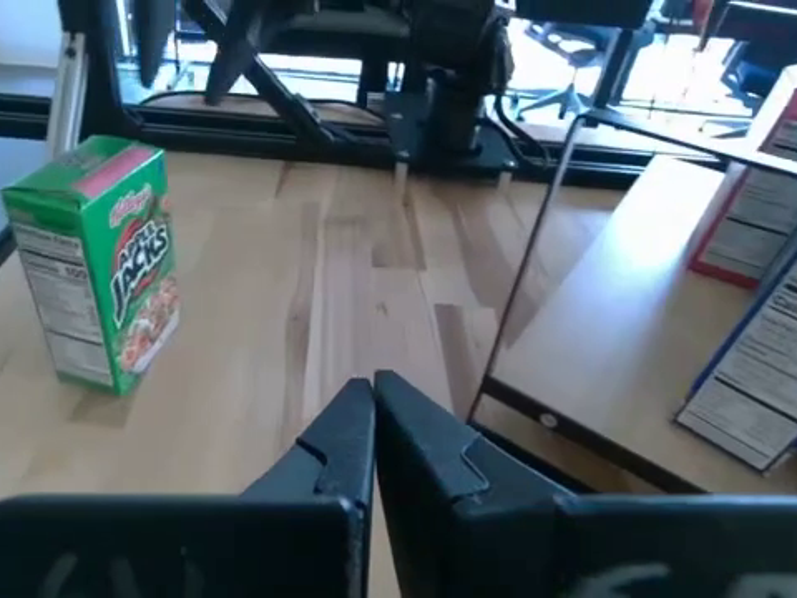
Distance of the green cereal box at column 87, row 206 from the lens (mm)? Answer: 234
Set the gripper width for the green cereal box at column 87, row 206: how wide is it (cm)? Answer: 7.8
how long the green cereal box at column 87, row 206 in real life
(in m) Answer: 0.131
